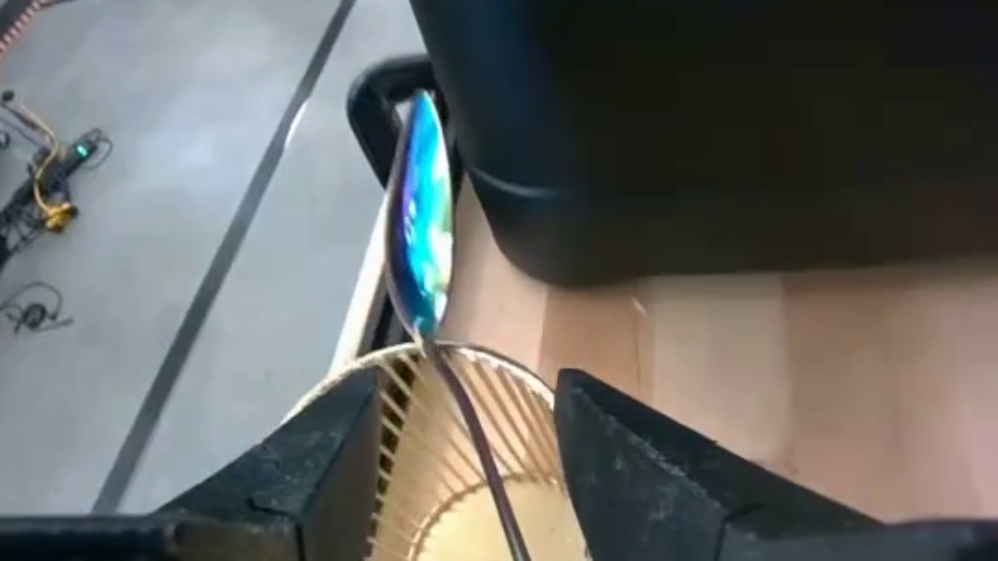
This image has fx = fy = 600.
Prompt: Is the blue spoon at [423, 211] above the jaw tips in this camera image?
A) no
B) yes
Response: B)

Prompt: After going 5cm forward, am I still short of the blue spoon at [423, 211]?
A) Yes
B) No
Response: B)

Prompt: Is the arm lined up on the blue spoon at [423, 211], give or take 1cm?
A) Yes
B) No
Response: B)

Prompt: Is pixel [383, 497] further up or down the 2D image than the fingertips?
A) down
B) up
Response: A)

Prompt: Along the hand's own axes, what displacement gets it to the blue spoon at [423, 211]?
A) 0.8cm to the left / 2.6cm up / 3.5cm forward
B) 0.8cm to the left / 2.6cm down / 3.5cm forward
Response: A)

